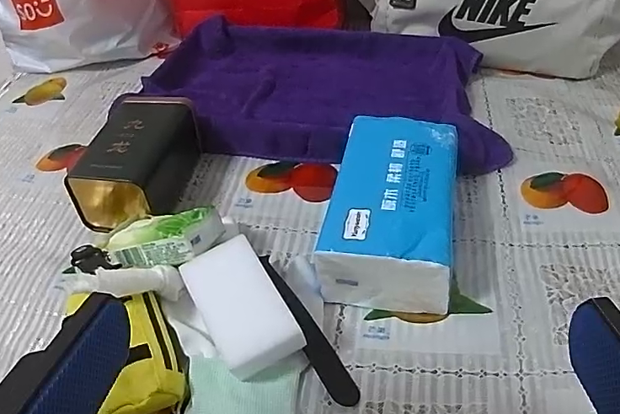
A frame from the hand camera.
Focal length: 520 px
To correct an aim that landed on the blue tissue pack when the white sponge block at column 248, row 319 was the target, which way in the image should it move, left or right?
left

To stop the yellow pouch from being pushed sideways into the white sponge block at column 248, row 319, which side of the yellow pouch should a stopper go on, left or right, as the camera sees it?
right

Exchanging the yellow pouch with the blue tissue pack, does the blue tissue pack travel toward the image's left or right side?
left

